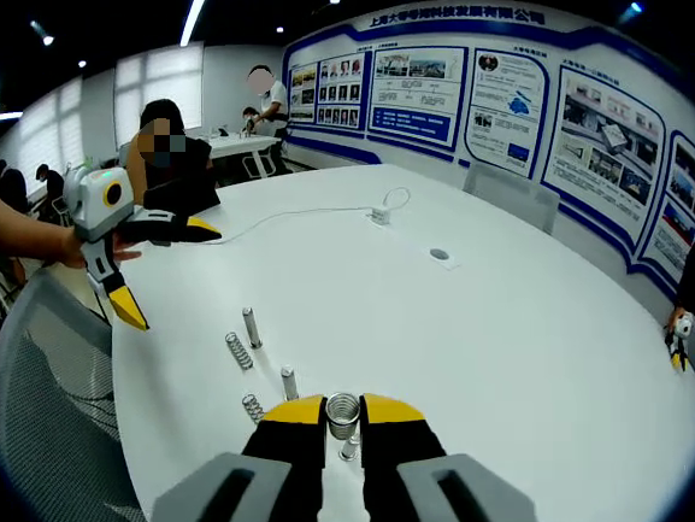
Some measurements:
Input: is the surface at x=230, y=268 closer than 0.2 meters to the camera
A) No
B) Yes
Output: A
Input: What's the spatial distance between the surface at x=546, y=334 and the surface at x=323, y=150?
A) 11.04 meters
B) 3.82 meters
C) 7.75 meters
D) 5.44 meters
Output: B
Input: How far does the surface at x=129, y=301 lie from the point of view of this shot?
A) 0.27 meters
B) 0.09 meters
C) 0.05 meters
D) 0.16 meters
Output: D
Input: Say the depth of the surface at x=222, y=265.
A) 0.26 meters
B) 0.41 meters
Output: B
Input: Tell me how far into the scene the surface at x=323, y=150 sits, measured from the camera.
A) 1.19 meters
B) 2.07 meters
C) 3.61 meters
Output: C
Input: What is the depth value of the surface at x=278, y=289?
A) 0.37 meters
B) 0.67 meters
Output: A
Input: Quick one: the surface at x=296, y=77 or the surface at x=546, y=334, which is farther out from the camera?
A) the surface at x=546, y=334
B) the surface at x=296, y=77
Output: B
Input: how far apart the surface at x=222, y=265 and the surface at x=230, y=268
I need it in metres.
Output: 0.02 meters
